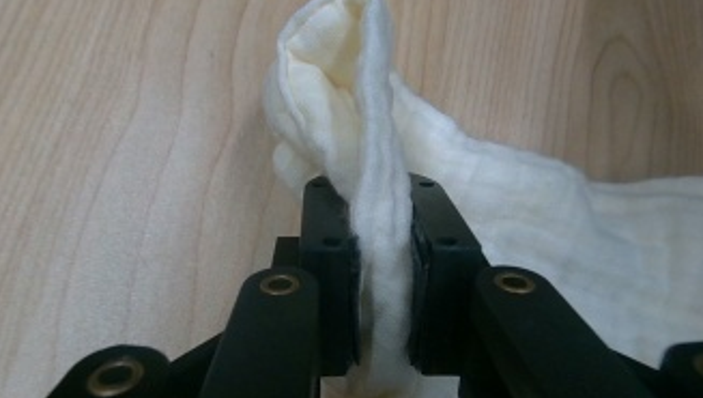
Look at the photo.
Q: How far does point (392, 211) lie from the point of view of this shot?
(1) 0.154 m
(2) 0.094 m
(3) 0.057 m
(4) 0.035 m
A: 2
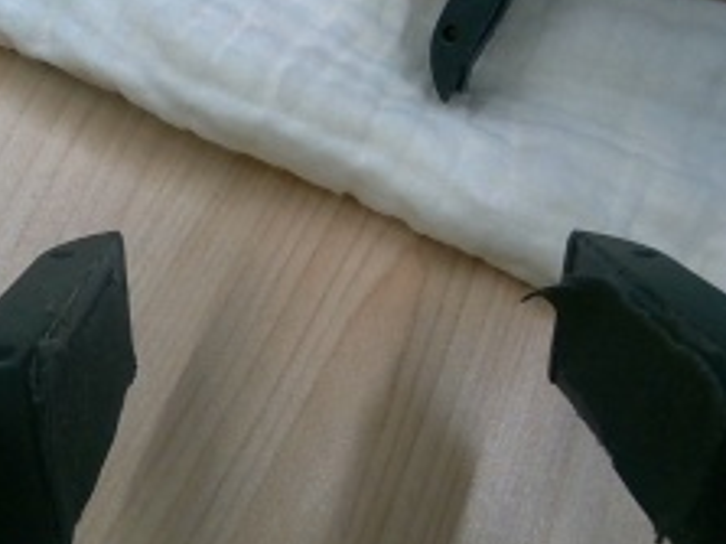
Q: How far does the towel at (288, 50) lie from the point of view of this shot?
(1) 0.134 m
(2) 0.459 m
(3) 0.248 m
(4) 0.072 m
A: 1
